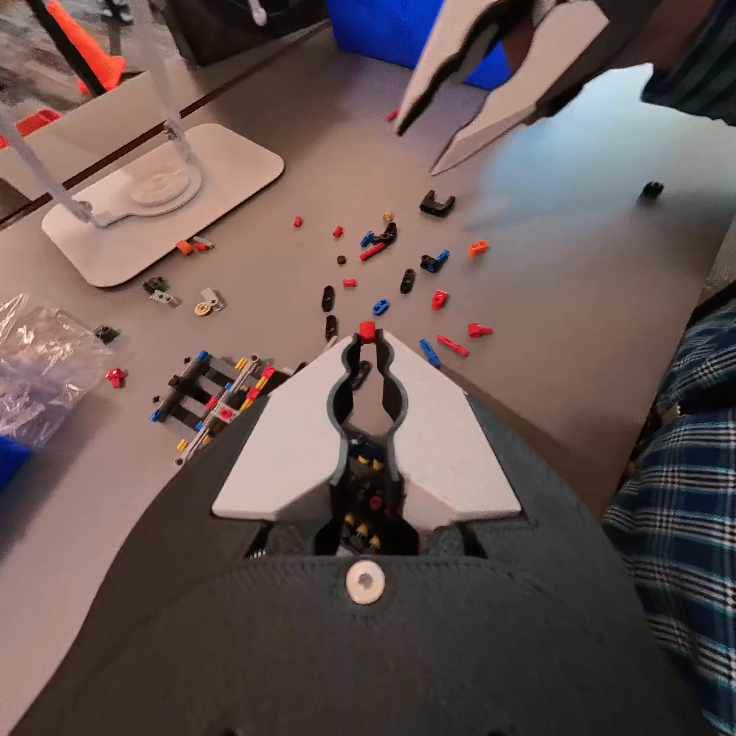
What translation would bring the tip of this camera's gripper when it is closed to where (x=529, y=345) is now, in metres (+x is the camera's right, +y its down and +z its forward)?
(0.112, 0.000, 0.064)

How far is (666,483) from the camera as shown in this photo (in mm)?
140

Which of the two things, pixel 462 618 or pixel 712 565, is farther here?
pixel 712 565

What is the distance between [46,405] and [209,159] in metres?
0.296

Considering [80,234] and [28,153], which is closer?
[28,153]

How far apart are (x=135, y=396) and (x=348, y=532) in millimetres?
187

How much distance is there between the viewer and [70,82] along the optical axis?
238.7 centimetres

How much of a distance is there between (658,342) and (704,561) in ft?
0.483

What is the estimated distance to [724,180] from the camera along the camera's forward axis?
0.265 m

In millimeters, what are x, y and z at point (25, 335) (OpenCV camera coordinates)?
(-273, -26, 246)

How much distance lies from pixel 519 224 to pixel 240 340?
0.824 ft

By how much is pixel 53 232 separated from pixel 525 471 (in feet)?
1.506

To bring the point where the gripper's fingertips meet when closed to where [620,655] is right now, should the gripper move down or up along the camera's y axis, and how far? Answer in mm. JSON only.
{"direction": "down", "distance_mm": 57}

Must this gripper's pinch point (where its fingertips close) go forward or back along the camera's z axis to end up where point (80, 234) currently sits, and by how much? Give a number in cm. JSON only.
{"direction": "forward", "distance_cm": 15.6}

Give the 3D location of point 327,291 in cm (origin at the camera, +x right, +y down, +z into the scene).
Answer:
(-3.2, -6.1, 24.6)

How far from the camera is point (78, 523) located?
189 millimetres

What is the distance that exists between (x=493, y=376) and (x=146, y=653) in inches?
8.02

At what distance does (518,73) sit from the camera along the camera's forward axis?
0.555 feet

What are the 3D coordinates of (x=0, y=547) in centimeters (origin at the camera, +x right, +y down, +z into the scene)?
(-22.1, 10.8, 18.6)

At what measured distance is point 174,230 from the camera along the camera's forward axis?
11.75 inches

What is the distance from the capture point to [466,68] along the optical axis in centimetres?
20.8

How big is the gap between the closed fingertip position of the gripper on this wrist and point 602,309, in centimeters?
18.5

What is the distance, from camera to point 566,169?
29.1cm

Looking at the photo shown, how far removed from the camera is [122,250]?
0.959 feet

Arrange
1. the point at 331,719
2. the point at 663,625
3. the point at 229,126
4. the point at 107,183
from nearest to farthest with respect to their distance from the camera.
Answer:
the point at 331,719
the point at 663,625
the point at 107,183
the point at 229,126

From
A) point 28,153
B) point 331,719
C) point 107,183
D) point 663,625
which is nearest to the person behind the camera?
point 331,719
